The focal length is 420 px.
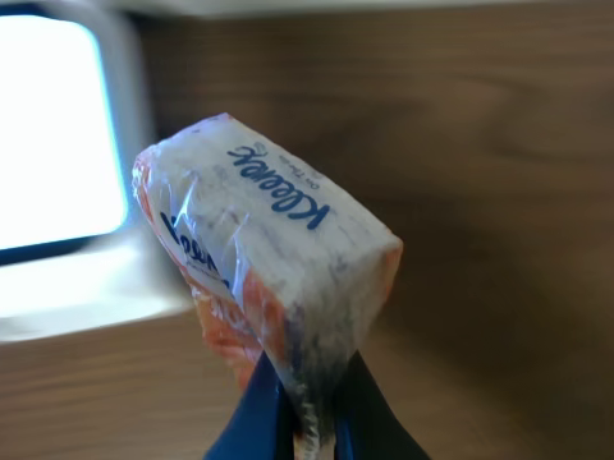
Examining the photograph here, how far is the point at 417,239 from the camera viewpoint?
223mm

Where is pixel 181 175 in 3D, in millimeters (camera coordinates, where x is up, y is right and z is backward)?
(12, -27, -90)

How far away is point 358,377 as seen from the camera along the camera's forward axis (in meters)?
0.075

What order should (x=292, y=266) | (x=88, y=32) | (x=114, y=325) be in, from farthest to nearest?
(x=114, y=325)
(x=88, y=32)
(x=292, y=266)

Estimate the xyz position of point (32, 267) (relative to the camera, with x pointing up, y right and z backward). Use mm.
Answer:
(-13, -94, -139)

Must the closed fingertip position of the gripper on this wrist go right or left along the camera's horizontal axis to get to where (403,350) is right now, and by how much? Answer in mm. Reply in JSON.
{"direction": "right", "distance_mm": 50}

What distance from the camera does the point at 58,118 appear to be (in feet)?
0.452

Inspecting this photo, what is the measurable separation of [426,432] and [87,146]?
0.194 m

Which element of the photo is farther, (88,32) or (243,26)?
(243,26)

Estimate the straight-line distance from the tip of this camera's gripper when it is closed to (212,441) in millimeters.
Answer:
123

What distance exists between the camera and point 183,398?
19.4cm

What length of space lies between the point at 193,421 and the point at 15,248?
4.29 inches

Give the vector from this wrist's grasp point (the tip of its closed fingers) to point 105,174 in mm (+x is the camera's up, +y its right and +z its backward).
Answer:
(54, -68, -48)

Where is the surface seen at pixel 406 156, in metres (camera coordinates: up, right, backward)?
(0.041, 0.056, -0.233)

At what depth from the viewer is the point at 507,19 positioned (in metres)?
0.261

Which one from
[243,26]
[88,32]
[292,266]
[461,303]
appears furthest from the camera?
[243,26]

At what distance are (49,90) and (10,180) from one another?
0.033m

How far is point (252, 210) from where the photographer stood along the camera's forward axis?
8.0 cm

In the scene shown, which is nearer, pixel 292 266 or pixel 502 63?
pixel 292 266

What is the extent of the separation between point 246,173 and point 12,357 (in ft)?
0.579

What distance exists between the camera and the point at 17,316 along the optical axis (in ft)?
0.457

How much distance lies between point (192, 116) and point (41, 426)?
167 millimetres

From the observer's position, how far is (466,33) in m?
0.256

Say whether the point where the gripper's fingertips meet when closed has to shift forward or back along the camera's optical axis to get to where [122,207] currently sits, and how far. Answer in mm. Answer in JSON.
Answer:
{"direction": "forward", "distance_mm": 49}

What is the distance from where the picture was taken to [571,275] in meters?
0.227

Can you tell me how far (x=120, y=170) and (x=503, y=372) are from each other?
0.202 m
